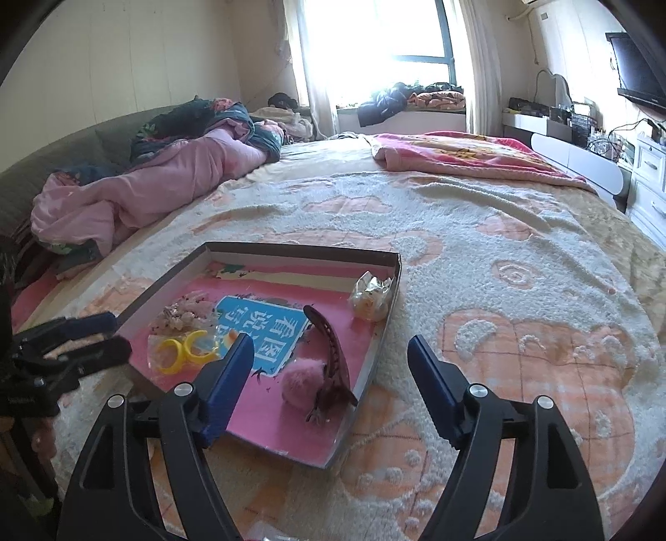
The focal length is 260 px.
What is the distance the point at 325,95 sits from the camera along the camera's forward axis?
2.10m

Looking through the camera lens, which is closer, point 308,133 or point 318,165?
point 318,165

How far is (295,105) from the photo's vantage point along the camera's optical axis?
7.354 ft

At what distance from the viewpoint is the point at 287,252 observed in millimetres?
331

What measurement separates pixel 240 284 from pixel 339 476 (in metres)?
0.26

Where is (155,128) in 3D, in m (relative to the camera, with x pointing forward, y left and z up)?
(0.891, 0.864, 0.720)

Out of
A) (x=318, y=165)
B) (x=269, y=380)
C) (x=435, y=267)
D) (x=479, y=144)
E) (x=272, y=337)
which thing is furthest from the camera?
(x=479, y=144)

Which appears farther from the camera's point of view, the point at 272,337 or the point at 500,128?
the point at 500,128

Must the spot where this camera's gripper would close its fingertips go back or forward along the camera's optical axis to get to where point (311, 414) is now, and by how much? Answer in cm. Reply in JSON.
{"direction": "forward", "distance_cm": 3.1}

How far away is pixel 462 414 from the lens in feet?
0.22

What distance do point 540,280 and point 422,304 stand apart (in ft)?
0.55

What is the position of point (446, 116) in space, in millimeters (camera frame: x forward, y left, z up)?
(2102, -1211, 1645)

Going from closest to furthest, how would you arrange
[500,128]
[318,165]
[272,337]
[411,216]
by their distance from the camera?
1. [272,337]
2. [411,216]
3. [318,165]
4. [500,128]

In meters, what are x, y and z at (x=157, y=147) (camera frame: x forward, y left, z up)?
(0.910, 0.829, 0.608)

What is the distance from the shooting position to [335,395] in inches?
6.28

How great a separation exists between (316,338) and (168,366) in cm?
15.0

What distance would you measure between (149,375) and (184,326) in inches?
2.78

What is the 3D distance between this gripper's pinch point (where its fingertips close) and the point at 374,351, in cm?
9.8

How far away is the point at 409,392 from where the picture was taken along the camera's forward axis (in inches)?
6.88

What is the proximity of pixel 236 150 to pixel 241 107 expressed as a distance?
0.57 meters

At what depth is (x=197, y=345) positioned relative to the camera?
21.9 cm

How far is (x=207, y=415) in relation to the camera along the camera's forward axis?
6.6 centimetres

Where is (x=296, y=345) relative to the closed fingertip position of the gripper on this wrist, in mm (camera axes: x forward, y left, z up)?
(101, 32, -30)

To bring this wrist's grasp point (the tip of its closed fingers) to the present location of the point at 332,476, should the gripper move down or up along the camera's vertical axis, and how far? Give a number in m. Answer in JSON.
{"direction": "down", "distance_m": 0.095}

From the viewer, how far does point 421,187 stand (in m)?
0.51

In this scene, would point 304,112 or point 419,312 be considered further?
point 304,112

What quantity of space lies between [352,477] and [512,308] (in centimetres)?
22.2
